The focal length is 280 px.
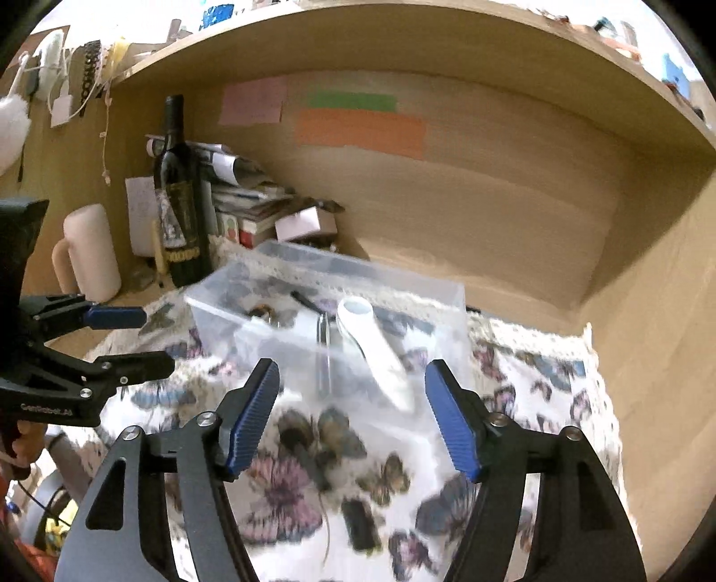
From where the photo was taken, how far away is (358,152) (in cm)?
37.5

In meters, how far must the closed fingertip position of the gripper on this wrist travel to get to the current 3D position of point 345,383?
0.088

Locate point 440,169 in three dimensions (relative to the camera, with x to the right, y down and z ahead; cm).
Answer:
(12.5, -18.0, 34.7)

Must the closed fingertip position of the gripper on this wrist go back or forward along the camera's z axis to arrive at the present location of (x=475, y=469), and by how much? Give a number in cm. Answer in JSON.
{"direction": "back", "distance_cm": 7.0}

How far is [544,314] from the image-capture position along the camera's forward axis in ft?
1.245

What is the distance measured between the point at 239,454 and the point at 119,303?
424 millimetres

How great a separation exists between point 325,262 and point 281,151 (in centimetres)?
22.8

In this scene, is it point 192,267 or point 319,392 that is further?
point 192,267

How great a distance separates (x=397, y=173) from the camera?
1.223 feet

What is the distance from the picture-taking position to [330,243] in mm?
419

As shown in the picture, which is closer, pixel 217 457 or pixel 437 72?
pixel 217 457

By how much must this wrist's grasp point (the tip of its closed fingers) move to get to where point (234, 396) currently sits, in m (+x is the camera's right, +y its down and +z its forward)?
(-0.042, -0.002, -0.043)

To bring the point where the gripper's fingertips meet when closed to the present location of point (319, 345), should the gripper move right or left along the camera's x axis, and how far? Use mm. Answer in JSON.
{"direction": "left", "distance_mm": 25}

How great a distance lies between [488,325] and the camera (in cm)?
35.4

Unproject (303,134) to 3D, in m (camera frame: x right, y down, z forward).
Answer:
(-0.078, -0.261, 0.387)

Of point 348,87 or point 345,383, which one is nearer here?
point 345,383

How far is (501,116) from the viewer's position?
0.894 ft

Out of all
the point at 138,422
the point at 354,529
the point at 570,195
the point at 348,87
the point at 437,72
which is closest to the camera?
the point at 354,529

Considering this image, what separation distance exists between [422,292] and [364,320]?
10.0 centimetres

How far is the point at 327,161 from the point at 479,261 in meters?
0.283

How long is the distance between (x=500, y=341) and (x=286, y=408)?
284mm

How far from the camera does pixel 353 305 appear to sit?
1.040ft

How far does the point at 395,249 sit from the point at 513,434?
15.18 inches

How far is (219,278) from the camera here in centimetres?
27.1

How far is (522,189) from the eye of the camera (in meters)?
0.313

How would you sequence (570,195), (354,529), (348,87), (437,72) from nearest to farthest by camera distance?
(354,529) → (437,72) → (570,195) → (348,87)

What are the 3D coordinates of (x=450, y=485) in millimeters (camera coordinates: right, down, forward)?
(80, 152, 176)
